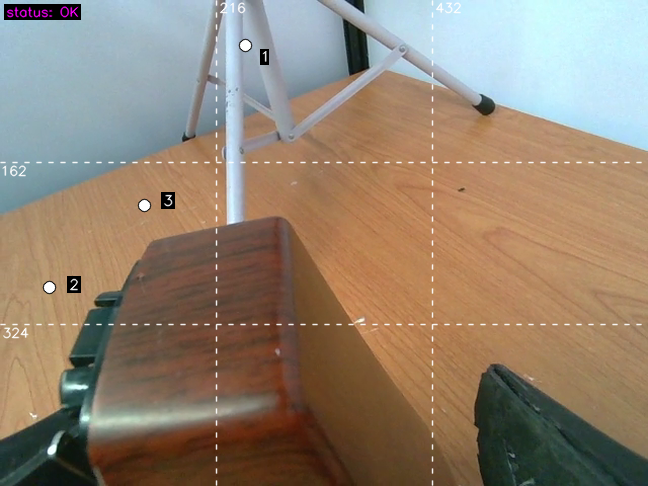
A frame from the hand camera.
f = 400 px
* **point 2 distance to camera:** 378 millimeters
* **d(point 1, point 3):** 334 millimeters
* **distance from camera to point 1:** 634 millimeters
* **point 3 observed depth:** 462 millimeters
